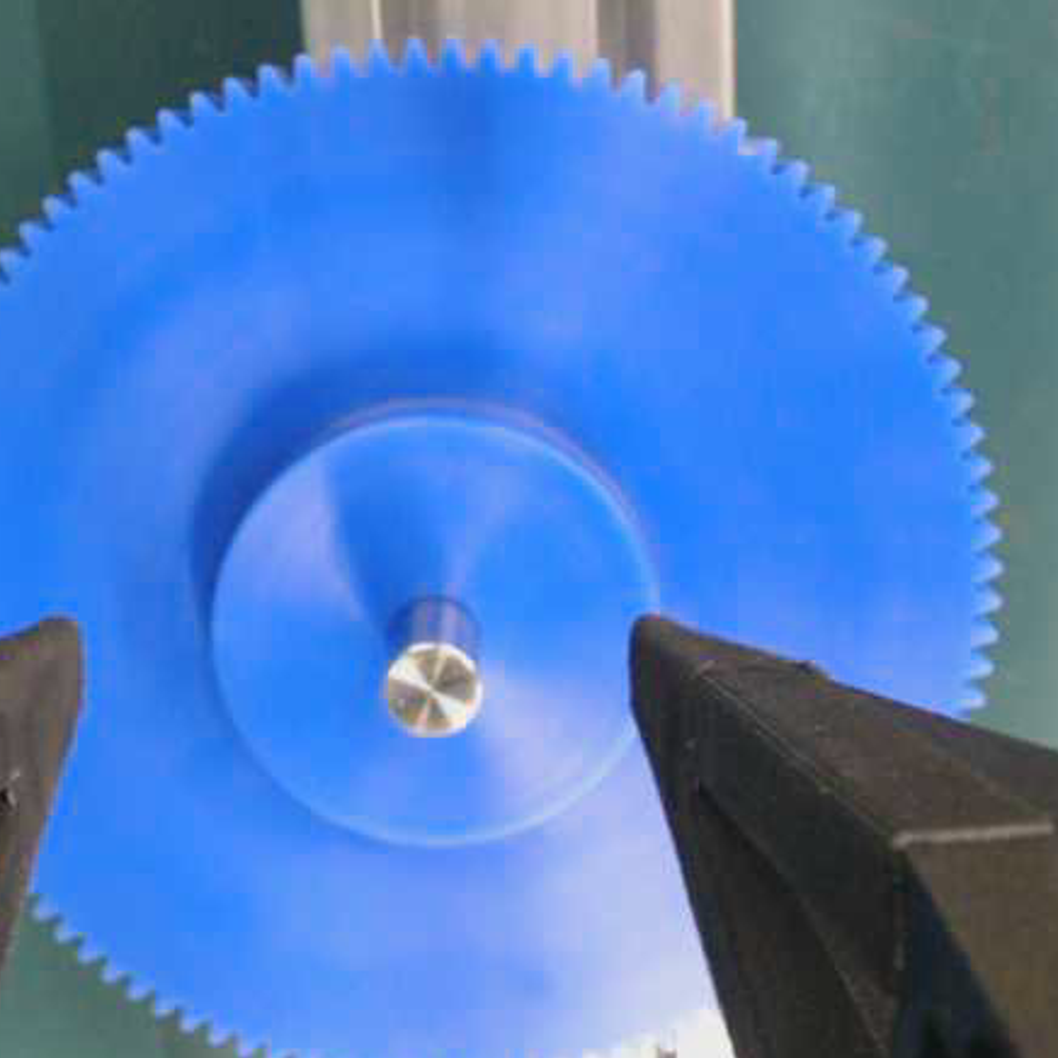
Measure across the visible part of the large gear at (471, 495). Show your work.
Real size ≈ 15.1 cm
Edges: (85, 935), (773, 154)
Size in pixels = √((773 - 85)² + (935 - 154)²) = 1041 px
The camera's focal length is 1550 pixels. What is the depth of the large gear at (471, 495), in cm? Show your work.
Distance = focal length · real size / size in pixels = 1550 · 15.1 / 1041 = 22.5 cm
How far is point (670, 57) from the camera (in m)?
0.212
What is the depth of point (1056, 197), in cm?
24.5
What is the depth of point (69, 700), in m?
0.159
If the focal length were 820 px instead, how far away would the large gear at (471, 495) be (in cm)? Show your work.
Distance = focal length · real size / size in pixels = 820 · 15.1 / 1041 = 11.9 cm
